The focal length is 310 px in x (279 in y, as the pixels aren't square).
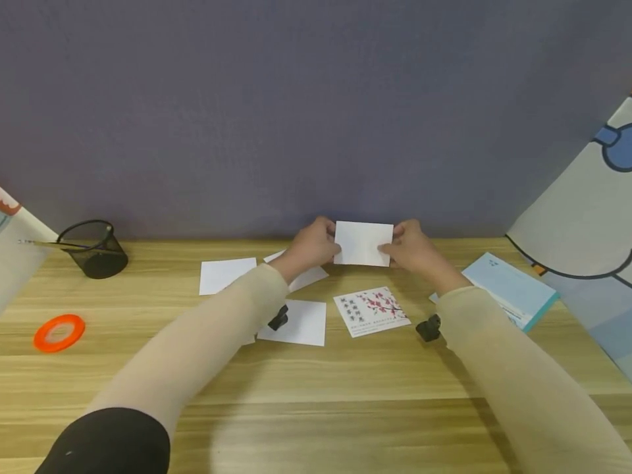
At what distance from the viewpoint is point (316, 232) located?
50.2cm

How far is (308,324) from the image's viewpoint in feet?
1.711

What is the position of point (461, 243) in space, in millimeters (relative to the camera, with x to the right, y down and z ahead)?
(327, 17, 726)

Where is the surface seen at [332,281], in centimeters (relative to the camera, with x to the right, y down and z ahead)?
(3.2, 9.6, 60.4)

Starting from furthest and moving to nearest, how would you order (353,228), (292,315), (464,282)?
(353,228) → (292,315) → (464,282)

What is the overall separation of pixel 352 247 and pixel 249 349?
0.889ft

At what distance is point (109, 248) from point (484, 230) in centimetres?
79.5

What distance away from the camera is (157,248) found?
62.9 cm

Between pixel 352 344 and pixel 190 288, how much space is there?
1.022 ft

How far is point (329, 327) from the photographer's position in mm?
523

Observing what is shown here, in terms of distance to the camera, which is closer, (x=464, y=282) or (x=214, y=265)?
(x=464, y=282)

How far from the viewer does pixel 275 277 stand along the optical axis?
41.2cm

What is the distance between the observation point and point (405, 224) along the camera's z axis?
58.5 cm

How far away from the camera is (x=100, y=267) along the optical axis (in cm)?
56.4

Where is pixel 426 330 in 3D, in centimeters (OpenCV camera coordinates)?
(16.4, 15.7, 47.5)

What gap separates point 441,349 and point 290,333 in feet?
0.798

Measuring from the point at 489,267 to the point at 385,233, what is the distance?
0.782 feet

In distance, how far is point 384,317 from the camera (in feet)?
1.803

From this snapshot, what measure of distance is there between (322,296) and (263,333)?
13.3 centimetres

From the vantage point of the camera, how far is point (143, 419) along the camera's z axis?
0.868 feet

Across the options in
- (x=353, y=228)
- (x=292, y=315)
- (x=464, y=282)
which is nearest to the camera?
(x=464, y=282)

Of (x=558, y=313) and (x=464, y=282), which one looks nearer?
(x=464, y=282)
